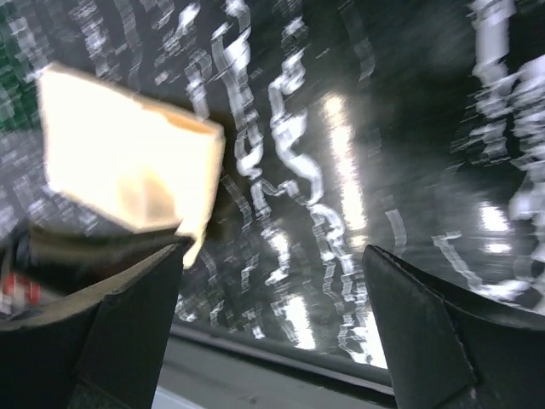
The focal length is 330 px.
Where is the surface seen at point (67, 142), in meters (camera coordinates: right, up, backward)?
(-0.220, 0.069, -0.350)

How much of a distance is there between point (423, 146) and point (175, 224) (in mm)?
210

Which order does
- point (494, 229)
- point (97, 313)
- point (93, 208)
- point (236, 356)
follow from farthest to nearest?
1. point (93, 208)
2. point (236, 356)
3. point (494, 229)
4. point (97, 313)

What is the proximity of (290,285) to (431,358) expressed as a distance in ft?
0.667

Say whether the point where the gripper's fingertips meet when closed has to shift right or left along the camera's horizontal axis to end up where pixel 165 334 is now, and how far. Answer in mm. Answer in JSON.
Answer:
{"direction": "left", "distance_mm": 40}

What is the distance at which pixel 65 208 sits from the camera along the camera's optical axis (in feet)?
1.506

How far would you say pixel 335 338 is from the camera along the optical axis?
0.283 meters

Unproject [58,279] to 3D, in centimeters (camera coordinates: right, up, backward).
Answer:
(-13.8, -4.5, -20.9)

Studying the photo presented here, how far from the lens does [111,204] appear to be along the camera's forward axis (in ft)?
1.137

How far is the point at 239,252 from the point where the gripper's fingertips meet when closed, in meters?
0.158

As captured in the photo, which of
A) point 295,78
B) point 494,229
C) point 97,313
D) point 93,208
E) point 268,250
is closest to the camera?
point 97,313

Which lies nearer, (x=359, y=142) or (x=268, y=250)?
(x=359, y=142)

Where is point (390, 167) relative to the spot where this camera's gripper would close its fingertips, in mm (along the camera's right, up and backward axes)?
(71, 44, -51)

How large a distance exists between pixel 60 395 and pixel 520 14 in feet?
0.685

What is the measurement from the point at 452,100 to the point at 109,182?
1.019 ft

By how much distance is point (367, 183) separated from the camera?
212 millimetres

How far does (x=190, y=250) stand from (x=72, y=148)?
0.600 ft

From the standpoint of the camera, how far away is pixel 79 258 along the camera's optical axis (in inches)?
8.69

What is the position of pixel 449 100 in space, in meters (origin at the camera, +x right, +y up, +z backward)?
(0.089, 0.056, -0.170)

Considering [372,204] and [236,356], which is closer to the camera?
[372,204]

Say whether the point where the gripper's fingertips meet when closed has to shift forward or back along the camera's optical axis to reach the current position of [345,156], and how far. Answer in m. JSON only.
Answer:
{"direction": "forward", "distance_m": 0.064}

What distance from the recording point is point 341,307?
0.265m

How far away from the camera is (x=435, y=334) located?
83mm

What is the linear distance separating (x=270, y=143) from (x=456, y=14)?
130mm

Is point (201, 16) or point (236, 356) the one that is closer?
point (201, 16)

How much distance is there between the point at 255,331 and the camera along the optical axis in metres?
0.340

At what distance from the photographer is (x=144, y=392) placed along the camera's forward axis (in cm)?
10.6
